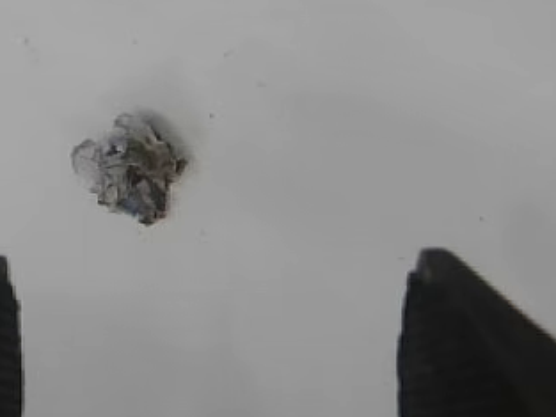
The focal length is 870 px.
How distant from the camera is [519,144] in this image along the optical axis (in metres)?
0.33

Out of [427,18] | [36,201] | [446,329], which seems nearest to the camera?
[446,329]

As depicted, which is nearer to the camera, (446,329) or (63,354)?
(446,329)

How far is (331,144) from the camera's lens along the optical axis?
33.4cm

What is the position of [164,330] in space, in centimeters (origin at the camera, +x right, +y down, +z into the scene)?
(-4.5, 4.8, 35.4)

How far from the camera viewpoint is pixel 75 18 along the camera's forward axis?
0.33m

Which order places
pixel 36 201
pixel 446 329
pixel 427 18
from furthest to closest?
pixel 36 201 > pixel 427 18 > pixel 446 329

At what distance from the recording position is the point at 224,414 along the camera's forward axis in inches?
14.12

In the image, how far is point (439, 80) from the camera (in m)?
0.33

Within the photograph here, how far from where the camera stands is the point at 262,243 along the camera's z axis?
1.127 ft

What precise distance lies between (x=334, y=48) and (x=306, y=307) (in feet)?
0.33

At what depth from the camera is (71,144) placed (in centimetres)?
34.2

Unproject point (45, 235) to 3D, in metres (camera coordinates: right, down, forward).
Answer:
(-0.094, 0.011, 0.350)

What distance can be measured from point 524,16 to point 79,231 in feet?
0.62

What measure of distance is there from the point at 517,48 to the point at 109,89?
155 millimetres

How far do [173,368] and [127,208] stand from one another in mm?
69

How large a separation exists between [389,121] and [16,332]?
0.23m

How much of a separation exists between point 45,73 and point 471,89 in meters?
0.16

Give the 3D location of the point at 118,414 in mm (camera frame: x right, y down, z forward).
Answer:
(-65, 82, 363)

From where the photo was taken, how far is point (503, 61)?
32.2 centimetres

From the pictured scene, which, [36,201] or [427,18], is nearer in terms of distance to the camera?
[427,18]

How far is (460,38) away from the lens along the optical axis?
0.32 metres
